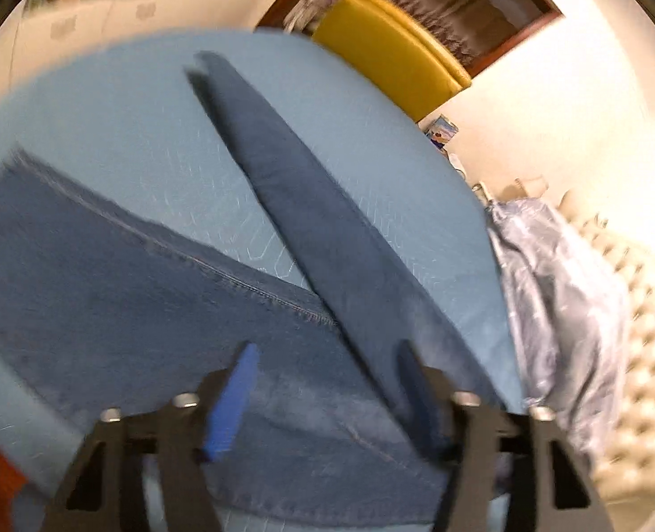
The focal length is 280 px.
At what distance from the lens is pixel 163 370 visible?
0.560 feet

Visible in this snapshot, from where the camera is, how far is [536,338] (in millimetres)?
706

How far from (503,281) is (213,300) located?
1.068 m

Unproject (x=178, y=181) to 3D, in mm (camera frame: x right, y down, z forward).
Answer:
(-160, -93, 259)

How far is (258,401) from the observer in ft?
0.679

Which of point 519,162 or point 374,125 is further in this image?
point 519,162

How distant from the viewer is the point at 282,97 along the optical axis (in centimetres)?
51.4

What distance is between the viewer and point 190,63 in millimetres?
373

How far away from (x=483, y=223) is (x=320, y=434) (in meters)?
1.353

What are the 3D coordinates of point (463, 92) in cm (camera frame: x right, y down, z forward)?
(103.3, -134.1, 162.2)

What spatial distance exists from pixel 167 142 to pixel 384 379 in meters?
0.385

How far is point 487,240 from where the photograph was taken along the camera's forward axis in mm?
1125

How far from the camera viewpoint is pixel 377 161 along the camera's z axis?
653mm

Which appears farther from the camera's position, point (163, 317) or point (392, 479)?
point (392, 479)

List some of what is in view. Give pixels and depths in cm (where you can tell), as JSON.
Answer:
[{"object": "blue bedspread", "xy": [106, 131]}, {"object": "yellow headboard-like cushion", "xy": [387, 60], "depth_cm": 112.9}, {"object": "crumpled grey-blue starred sheet", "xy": [561, 296], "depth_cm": 69.4}]

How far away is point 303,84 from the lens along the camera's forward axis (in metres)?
0.627

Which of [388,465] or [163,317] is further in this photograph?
[388,465]

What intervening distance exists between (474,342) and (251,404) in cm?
53.3
